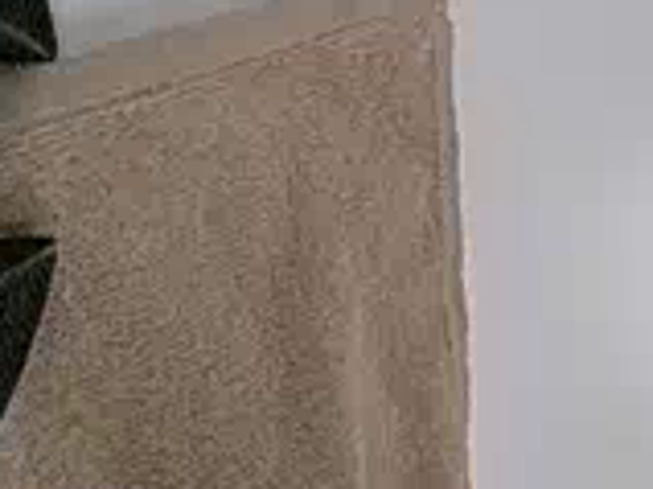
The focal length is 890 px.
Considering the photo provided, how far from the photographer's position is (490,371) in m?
0.342

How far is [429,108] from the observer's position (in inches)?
11.33

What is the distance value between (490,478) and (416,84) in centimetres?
16.2

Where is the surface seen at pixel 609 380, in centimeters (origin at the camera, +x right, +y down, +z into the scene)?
(12.6, 6.0, 39.7)

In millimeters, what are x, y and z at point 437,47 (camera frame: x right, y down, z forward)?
(36, -65, 285)

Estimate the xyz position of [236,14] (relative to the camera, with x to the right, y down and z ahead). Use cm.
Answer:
(-2.5, -6.4, 24.3)

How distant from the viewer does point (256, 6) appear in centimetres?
24.7

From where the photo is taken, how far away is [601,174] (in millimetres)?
368

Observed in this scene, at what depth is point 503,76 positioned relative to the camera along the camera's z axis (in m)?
0.319

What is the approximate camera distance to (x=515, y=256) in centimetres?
33.9

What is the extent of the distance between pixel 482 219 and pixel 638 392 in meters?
0.148

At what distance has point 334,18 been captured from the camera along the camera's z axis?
25.8 cm

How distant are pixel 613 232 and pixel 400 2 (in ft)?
0.538

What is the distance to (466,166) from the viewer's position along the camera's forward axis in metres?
0.313

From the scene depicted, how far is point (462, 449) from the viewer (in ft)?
1.087
